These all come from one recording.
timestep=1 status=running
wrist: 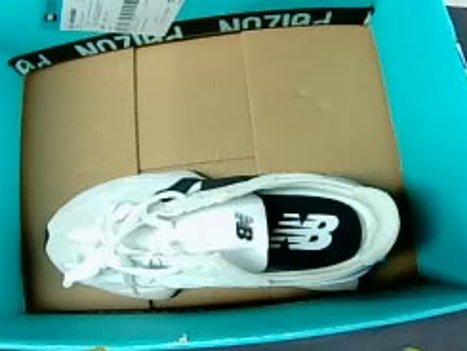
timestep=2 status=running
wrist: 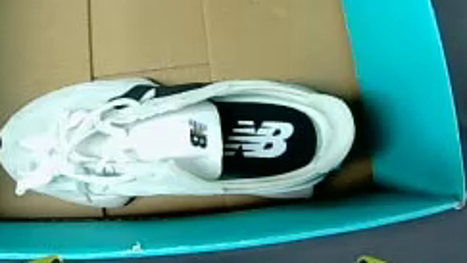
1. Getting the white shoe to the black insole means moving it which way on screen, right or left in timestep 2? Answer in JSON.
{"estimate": "right"}
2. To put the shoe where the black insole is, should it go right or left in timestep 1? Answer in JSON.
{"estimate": "right"}
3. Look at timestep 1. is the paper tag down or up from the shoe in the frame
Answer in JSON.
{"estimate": "up"}
